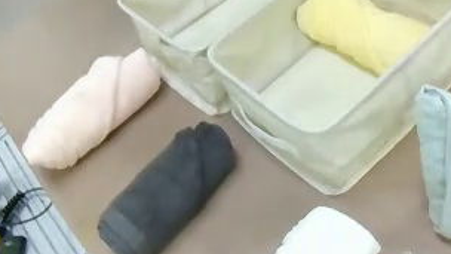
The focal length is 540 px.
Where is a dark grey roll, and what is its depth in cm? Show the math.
Pixel: (175, 183)
Endpoints: (113, 250), (225, 133)
Size in the image = √((225 − 113)² + (250 − 133)²) = 162 px
True size ≈ 20.7 cm
Depth = focal length × true size / size in the image = 540 × 20.7 / 162 = 69.0 cm
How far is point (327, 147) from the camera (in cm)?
57.8
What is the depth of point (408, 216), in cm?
62.0
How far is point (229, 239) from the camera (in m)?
0.667
